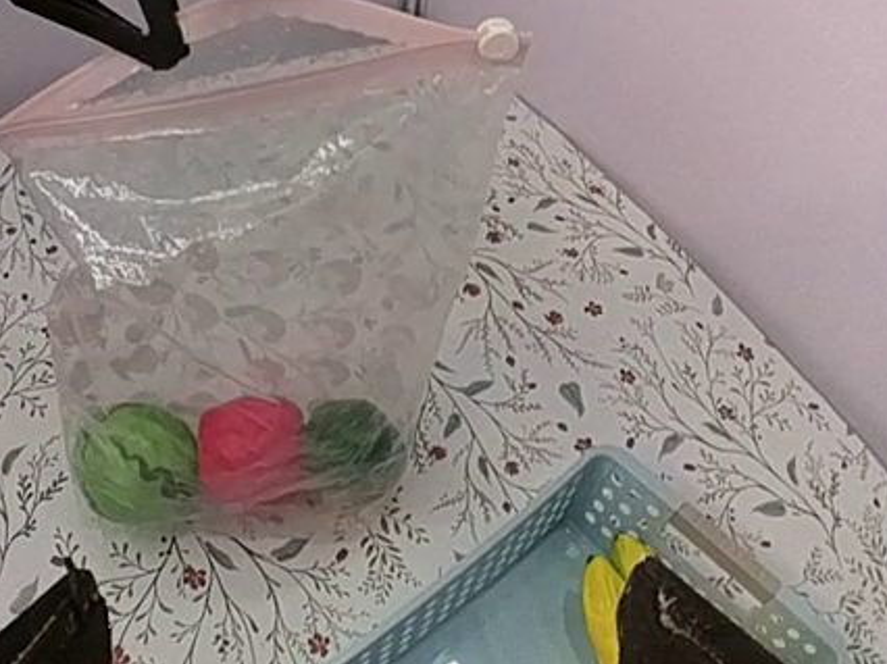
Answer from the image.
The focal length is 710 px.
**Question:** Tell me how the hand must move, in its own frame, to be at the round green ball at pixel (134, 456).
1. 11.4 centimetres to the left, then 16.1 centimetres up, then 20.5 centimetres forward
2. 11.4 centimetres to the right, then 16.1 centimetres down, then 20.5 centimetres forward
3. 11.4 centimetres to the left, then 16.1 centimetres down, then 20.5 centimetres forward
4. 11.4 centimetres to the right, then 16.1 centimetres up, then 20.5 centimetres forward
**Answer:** 3

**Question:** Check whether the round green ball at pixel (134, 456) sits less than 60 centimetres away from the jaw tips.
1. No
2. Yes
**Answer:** 2

